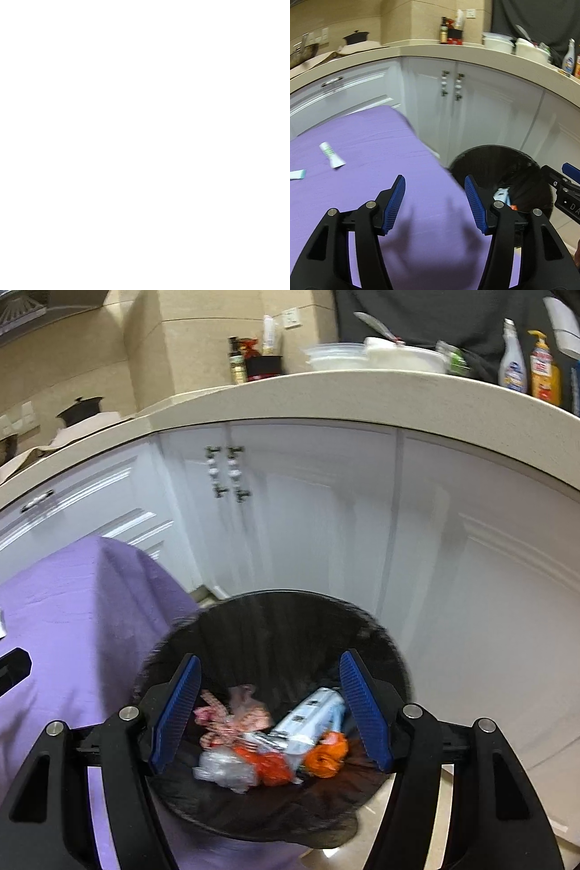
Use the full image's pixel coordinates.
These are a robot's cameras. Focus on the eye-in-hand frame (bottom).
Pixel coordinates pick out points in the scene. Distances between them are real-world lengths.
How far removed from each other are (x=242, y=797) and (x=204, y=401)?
0.625m

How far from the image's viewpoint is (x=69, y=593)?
0.251 metres

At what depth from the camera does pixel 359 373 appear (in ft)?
0.718

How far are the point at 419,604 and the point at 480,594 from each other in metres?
0.100

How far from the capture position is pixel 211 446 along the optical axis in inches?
19.68

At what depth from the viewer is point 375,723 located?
74 millimetres

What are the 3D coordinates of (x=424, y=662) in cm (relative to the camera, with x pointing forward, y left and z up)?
(39.9, -22.3, -13.4)

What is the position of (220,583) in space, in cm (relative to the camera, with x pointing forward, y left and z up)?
(92.2, 23.6, -1.1)

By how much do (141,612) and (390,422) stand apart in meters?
0.421

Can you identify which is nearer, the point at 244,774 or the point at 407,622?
the point at 244,774

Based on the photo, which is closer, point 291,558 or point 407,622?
point 407,622

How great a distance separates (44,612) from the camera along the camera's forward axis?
0.225 metres

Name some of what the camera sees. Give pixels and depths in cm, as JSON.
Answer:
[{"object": "black-lined trash bin", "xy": [280, 616], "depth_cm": 34.2}, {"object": "counter", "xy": [355, 401], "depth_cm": 24.7}, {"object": "checked ribbon", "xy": [221, 714], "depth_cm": 32.8}, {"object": "white packet", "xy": [311, 714], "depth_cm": 32.8}, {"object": "orange bag", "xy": [326, 754], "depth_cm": 27.8}]

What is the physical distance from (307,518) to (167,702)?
40.8 cm

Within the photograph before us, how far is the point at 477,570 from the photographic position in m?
0.266

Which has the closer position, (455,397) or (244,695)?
(455,397)

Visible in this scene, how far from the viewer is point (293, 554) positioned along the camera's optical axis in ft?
1.759

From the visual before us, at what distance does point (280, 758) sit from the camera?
0.927 ft
